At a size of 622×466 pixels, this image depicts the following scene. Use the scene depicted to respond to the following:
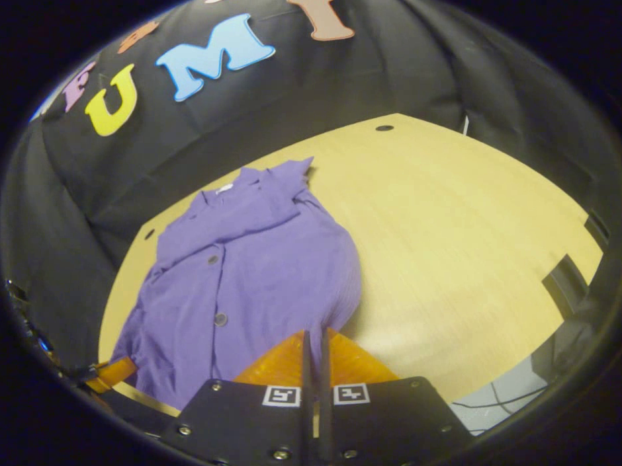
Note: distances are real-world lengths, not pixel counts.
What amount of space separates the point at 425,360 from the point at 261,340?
0.569ft

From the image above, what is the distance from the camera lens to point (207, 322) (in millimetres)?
235

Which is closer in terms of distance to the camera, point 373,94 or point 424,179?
point 424,179

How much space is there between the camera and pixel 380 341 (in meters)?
0.170

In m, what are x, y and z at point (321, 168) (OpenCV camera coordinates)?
(0.024, -0.162, 0.452)

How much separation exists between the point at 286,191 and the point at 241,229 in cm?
11.2

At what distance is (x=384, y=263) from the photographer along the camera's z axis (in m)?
0.233

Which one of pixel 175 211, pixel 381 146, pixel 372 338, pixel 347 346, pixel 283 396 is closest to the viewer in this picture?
pixel 283 396

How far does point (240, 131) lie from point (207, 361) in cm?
66.0

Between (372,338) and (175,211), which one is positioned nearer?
(372,338)

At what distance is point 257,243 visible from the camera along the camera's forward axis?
1.051 ft

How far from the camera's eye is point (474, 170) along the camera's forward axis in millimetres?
288

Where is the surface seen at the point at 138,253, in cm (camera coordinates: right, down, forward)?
(-55.6, 7.0, 51.5)

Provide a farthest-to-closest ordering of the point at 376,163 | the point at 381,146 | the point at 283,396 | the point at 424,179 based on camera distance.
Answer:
the point at 381,146
the point at 376,163
the point at 424,179
the point at 283,396

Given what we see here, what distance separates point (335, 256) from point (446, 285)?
135mm

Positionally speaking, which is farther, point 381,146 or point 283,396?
point 381,146

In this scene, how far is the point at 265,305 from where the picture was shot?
24.0cm

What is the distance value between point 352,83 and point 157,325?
2.764 feet

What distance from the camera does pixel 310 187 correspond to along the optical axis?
1.335 ft

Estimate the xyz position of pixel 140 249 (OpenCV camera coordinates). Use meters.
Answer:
(-0.555, 0.056, 0.526)

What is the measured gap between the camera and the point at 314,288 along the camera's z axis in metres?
0.231

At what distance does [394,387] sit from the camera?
0.058 metres

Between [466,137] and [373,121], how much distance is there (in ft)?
1.080
